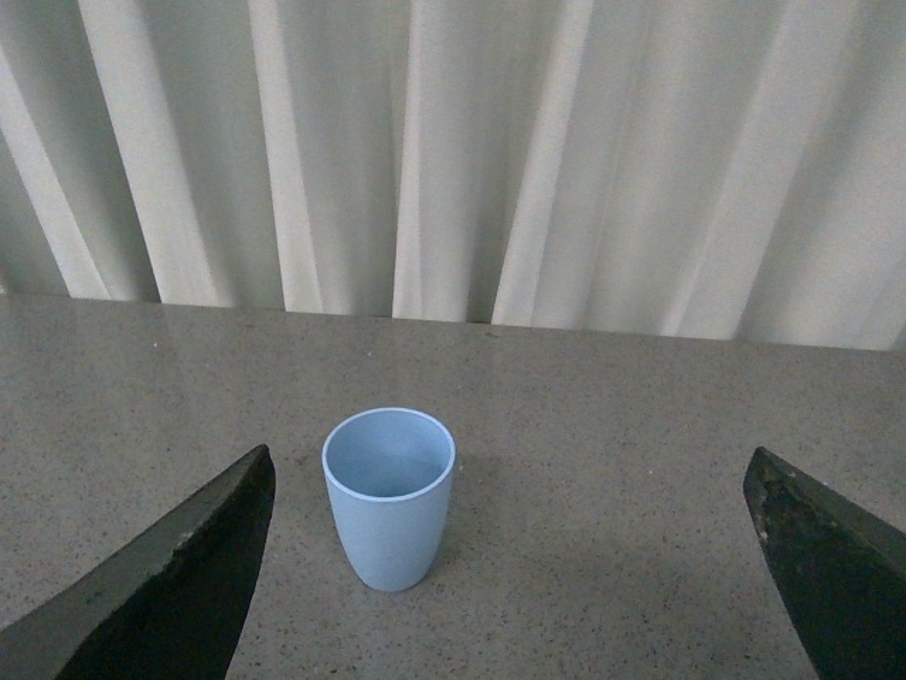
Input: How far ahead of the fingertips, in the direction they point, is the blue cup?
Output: 21.9 cm forward.
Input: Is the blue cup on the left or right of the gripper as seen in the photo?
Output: I'd say left.
